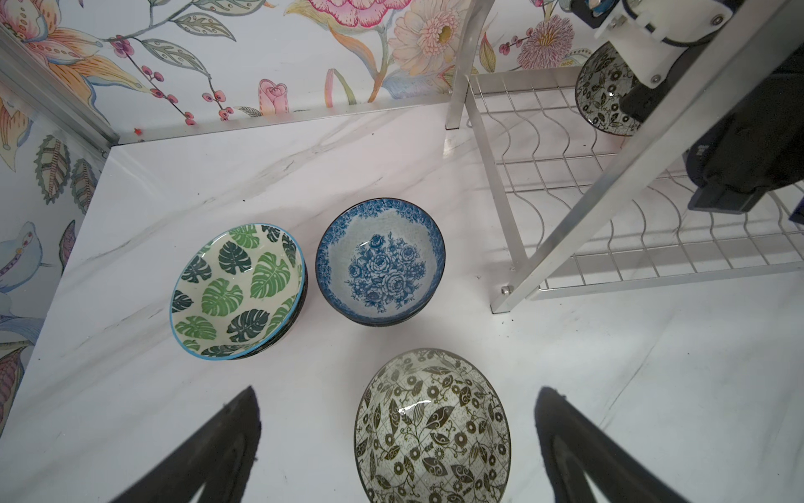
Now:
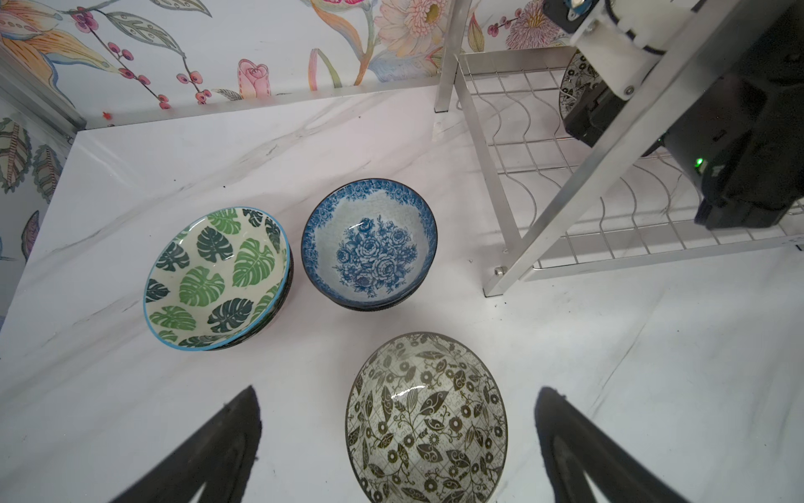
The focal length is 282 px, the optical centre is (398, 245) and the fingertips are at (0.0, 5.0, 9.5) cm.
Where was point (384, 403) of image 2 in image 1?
[392, 416]
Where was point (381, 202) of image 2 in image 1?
[392, 219]
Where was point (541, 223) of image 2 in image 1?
[552, 240]
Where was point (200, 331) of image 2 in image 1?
[220, 341]
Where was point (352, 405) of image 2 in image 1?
[361, 418]
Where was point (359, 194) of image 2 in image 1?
[371, 212]
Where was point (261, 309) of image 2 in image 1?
[277, 321]
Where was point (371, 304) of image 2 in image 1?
[380, 319]
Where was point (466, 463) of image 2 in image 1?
[470, 478]
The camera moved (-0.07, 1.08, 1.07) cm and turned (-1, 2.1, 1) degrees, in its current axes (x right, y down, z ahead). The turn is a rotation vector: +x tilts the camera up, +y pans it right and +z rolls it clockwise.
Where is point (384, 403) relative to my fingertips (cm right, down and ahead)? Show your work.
Match in image 1: (392, 416)
Lens distortion: small
Corrected for the turn = (392, 416) rotated by (1, -2.1, -1) degrees = (385, 410)
Disparity in y = 410 − 403 = 7 px, too small to triangulate
Depth by eye ≈ 23.0 cm
Right of the camera ≈ -1.1 cm
Down from the camera ≈ 12.1 cm
Offset = (right, down, depth) − fingertips = (-1.1, 12.1, 23.0) − (0.0, 5.0, 9.5) = (-1.1, 7.1, 13.5) cm
Would the fingertips close on that exact spot? no
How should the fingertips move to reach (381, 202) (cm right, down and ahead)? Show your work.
Match in image 1: (392, 219)
Lens distortion: small
Corrected for the turn = (392, 219) rotated by (1, -2.1, -1) degrees = (381, 214)
Disparity in y = 214 − 202 = 12 px
Pixels from centre = 214 − 245 = -31 px
Depth = (focal length × move down − pixels from centre × move ahead) / disparity = (282 × 1.08 − (-31) × 1.07) / 12 = (304.56 − (-33.17)) / 12 = 337.73 / 12 = 28.1 cm
Right of the camera ≈ -1.7 cm
Down from the camera ≈ -4.0 cm
Offset = (right, down, depth) − fingertips = (-1.7, -4.0, 28.1) − (0.0, 5.0, 9.5) = (-1.7, -9.0, 18.6) cm
Would the fingertips close on that exact spot? no
